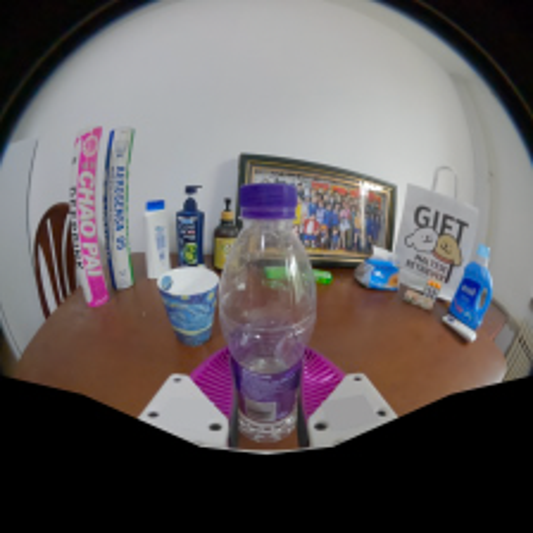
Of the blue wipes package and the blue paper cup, the blue wipes package is less tall.
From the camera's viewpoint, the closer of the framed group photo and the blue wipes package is the blue wipes package.
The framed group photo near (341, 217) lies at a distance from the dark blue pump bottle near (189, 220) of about 492 mm.
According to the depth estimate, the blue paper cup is 332 mm from the camera.
